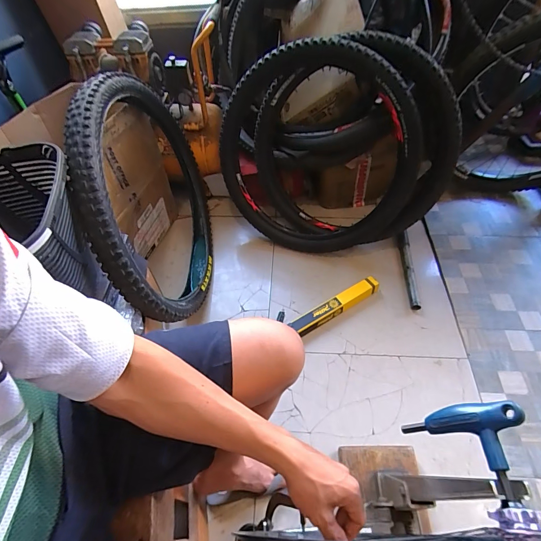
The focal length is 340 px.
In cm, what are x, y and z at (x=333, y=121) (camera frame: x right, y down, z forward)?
(21.8, -52.0, 117.6)

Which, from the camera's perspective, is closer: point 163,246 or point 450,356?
point 450,356

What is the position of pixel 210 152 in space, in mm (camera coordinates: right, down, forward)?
(-226, -442, 1271)

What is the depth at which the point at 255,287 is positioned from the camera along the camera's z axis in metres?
1.18

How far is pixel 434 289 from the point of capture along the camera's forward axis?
115.4 cm

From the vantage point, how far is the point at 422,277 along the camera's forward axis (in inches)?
46.30

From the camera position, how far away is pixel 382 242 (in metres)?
1.24

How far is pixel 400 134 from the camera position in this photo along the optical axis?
1.00m

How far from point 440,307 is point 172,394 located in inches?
39.49

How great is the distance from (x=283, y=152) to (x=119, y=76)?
1.879 feet

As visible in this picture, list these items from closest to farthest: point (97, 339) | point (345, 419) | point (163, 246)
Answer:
1. point (97, 339)
2. point (345, 419)
3. point (163, 246)

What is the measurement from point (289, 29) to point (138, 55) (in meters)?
0.56

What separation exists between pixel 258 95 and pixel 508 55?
75.5 cm

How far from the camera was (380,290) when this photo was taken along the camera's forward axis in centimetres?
115.8

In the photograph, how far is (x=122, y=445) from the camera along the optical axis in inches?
16.45

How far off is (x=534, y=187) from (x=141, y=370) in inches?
64.54

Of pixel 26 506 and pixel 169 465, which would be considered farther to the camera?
pixel 169 465

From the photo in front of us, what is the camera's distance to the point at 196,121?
1.23 metres

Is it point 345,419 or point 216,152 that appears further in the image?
point 216,152

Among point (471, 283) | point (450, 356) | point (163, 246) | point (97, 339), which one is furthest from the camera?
point (163, 246)

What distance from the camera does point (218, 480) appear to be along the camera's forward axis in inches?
28.03

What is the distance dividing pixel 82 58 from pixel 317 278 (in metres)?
1.04

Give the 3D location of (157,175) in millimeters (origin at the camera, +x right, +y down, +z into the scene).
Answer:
(-394, -331, 1177)
